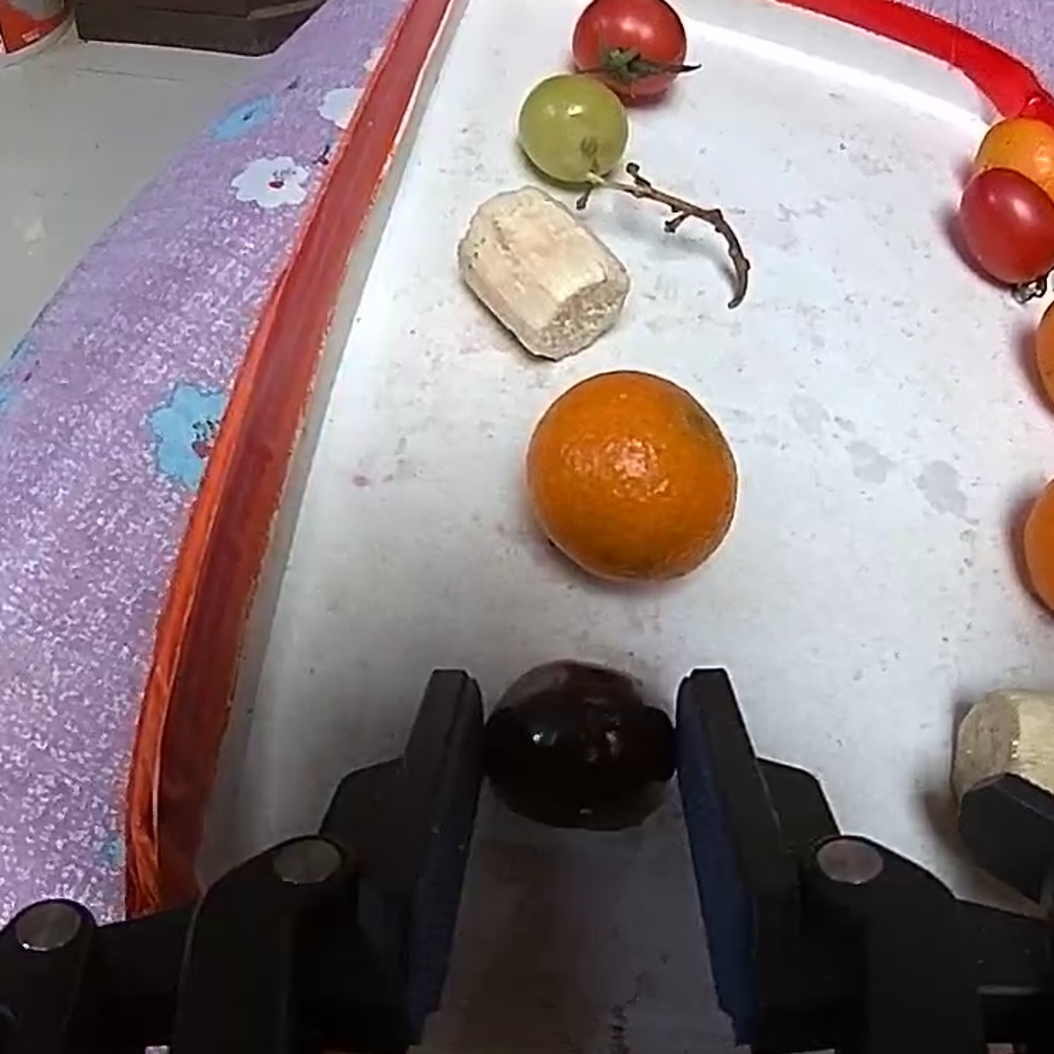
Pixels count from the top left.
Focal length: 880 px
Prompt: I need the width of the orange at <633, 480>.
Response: From the image, the width of the orange at <633, 480> is estimated at 0.034 meters.

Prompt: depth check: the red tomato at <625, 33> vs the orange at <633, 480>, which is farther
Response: Depth comparison of the red tomato at <625, 33> and the orange at <633, 480>: the farther is the red tomato.

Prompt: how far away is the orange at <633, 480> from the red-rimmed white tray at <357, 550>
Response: The red-rimmed white tray at <357, 550> and the orange at <633, 480> are 0.052 meters apart.

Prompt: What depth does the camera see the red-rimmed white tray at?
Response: Measured from the camera, the red-rimmed white tray is 0.150 meters away.

